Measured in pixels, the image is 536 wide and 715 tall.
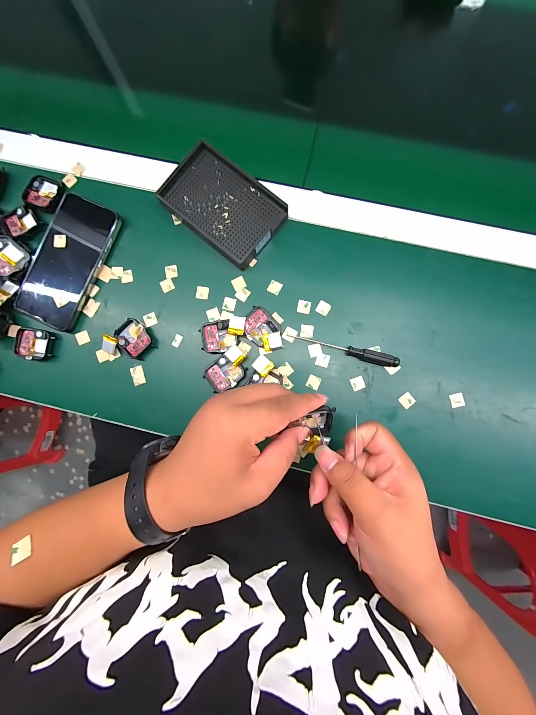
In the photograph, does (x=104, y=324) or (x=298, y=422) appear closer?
(x=298, y=422)

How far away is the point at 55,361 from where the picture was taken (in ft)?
1.114

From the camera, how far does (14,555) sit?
0.206 m

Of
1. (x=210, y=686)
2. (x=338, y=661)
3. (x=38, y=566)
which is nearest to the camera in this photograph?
(x=210, y=686)

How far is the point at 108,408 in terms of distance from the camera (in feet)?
1.091

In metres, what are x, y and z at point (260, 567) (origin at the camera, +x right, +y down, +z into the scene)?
(-0.007, 0.181, 0.226)

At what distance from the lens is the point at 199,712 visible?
13.3 centimetres

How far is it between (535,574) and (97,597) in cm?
100.3

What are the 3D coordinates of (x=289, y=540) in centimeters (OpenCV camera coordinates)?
(2.1, 17.8, 25.6)

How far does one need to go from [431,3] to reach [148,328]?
62.4cm

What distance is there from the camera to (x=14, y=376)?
1.119 feet

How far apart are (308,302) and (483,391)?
231mm

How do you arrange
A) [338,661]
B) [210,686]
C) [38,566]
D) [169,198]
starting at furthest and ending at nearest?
[169,198]
[38,566]
[338,661]
[210,686]

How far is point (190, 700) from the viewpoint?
136mm

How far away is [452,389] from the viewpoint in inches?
12.32

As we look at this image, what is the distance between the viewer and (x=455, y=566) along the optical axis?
3.055 ft

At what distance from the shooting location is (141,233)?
34.2 centimetres

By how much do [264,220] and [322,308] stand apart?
12.8 centimetres

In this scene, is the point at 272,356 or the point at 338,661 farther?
the point at 272,356

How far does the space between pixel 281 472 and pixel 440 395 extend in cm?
23.0

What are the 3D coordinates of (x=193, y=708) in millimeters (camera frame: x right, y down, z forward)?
(-38, 179, 134)

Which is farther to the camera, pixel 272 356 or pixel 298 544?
pixel 272 356

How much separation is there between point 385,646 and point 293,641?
7.1 centimetres
